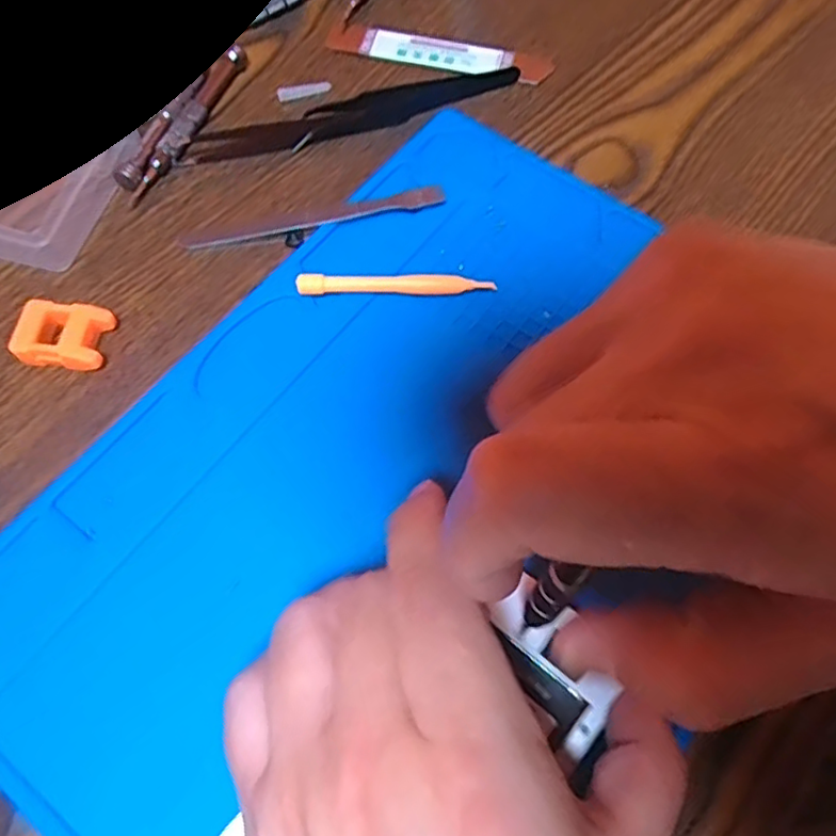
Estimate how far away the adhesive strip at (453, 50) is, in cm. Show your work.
Opposite edges: (329, 34), (550, 75)
Actual size parallel to the image plane ≈ 11.7 cm
Size in pixels = √((550 − 329)² + (75 − 34)²) = 225 px
Focal length ≈ 660 px
Depth = focal length × actual size ÷ size in pixels = 660 × 11.7 ÷ 225 = 34.3 cm
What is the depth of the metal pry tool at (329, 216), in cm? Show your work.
Opposite edges: (181, 243), (444, 194)
Actual size parallel to the image plane ≈ 12.0 cm
Size in pixels = √((444 − 181)² + (243 − 194)²) = 268 px
Depth = focal length × actual size ÷ size in pixels = 660 × 12.0 ÷ 268 = 29.6 cm
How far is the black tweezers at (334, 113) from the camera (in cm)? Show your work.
Opposite edges: (183, 158), (518, 76)
Actual size parallel to the image plane ≈ 16.9 cm
Size in pixels = √((518 − 183)² + (158 − 76)²) = 345 px
Depth = focal length × actual size ÷ size in pixels = 660 × 16.9 ÷ 345 = 32.3 cm
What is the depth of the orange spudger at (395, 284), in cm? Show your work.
Opposite edges: (294, 284), (495, 284)
Actual size parallel to the image plane ≈ 8.5 cm
Size in pixels = 495 − 294 = 201 px
Depth = focal length × actual size ÷ size in pixels = 660 × 8.5 ÷ 201 = 27.9 cm
